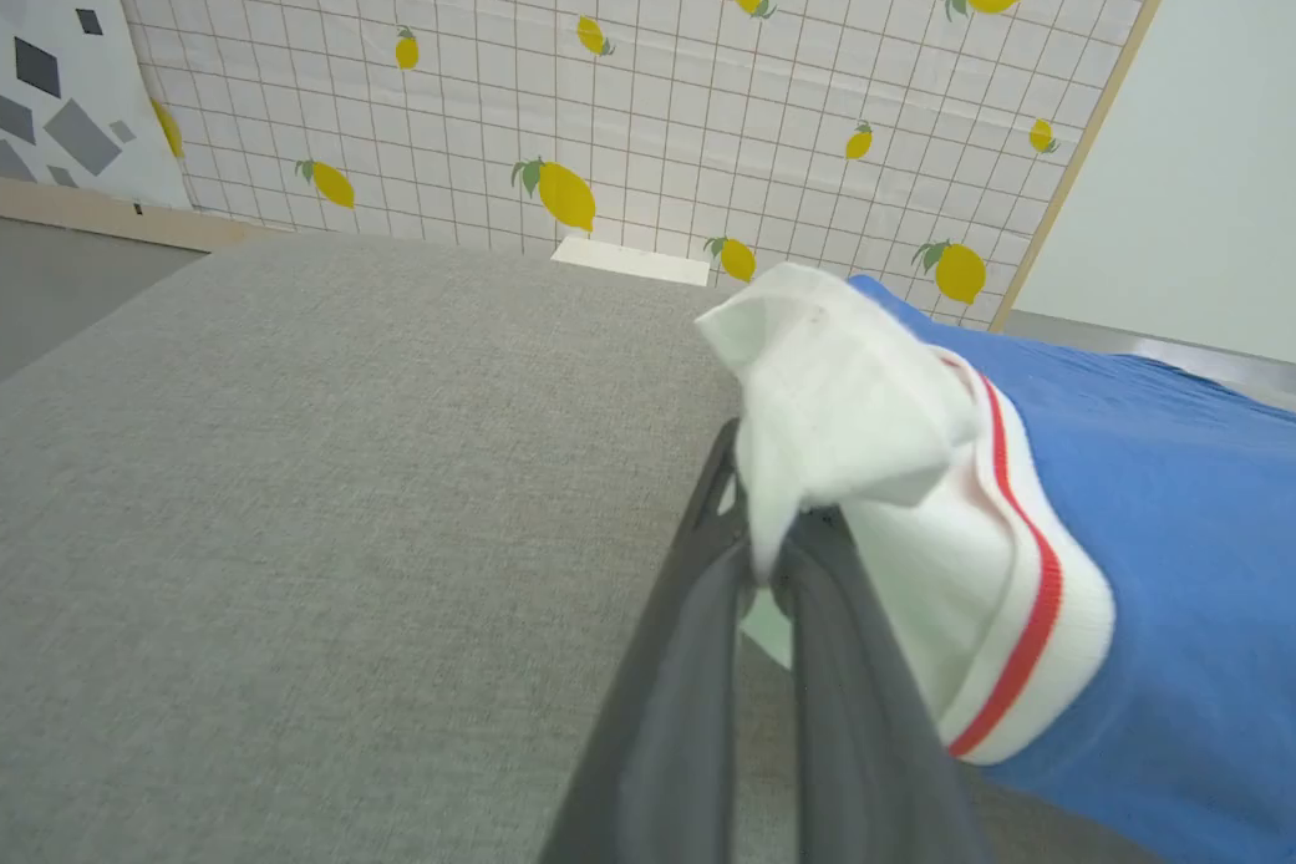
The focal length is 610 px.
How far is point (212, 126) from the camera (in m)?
0.816
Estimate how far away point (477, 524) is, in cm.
21.8
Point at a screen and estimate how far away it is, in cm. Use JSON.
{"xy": [641, 91], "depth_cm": 78.4}
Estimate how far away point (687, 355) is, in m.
0.329
